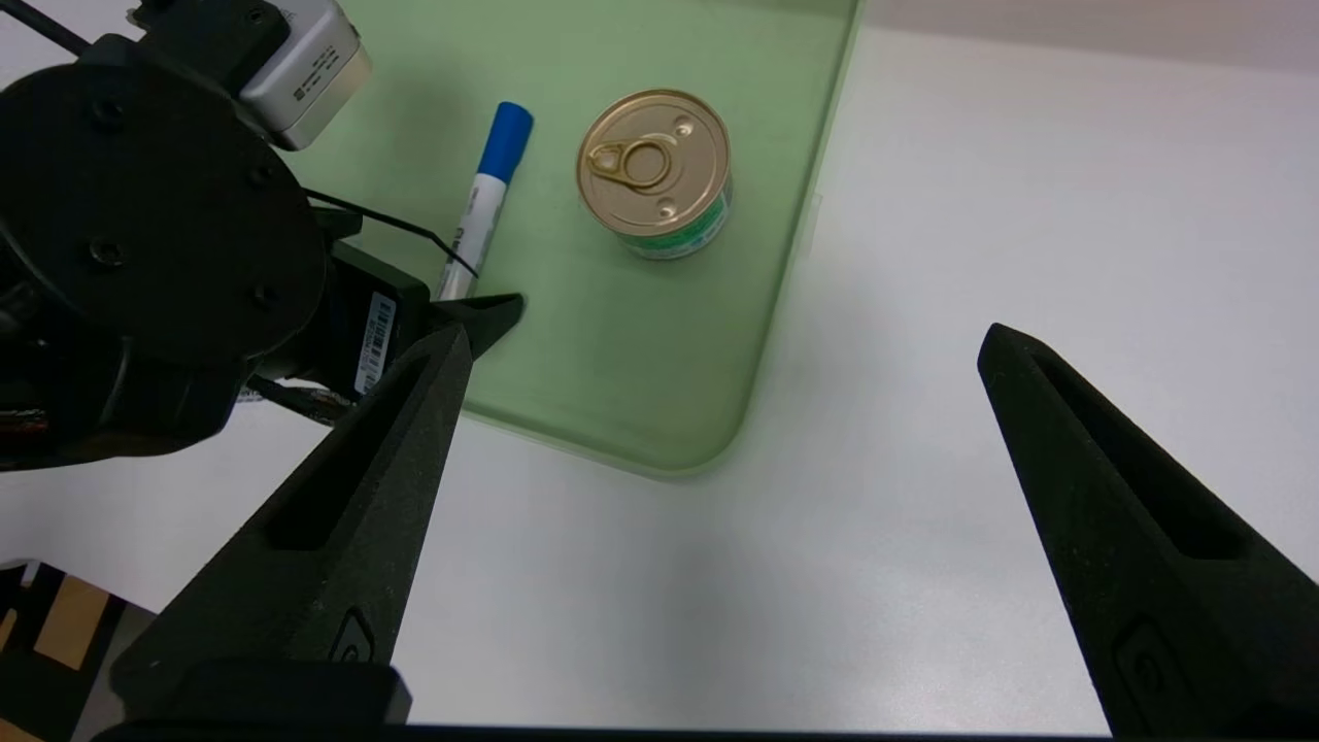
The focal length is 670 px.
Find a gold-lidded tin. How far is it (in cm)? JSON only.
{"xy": [652, 156], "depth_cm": 28.2}
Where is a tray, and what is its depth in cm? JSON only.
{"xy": [615, 377], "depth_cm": 30.6}
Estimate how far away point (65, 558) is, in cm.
35.4
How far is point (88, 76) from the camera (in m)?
0.139
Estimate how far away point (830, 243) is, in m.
0.297
